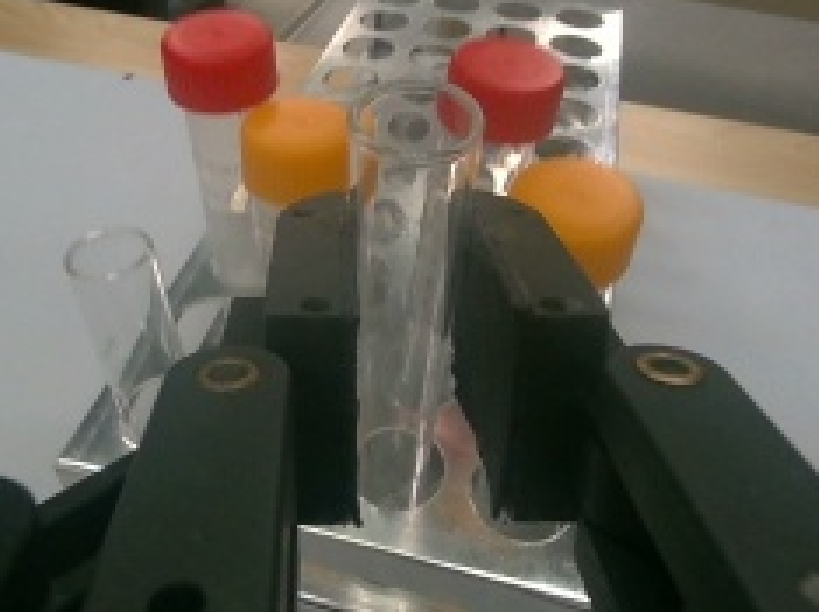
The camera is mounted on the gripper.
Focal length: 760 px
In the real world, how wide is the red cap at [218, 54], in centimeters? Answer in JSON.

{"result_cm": 1.9}

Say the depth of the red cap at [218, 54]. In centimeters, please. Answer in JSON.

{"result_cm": 13.5}

